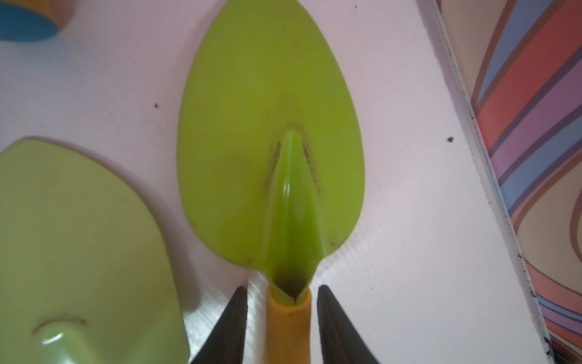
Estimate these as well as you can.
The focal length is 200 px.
Query: Shift needed to aim at the paler green blade at <79, 236>, excluding any forward motion in millimeters? A rough figure will do.
Result: 76 to the left; 37 up
Query: Distance of the paler green blade at <79, 236> from the lens in millimeters? A rough figure will do.
Result: 76
